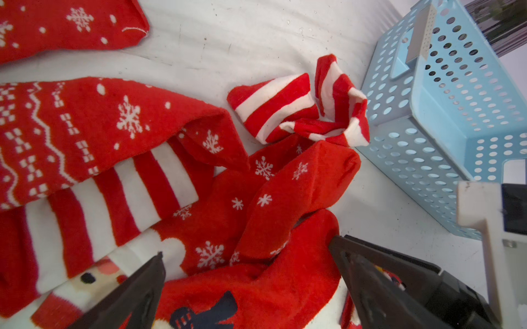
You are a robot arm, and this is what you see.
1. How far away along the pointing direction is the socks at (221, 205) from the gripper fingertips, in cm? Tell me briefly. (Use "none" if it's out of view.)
The socks at (221, 205): 6.8 centimeters.
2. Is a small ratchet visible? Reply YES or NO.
NO.
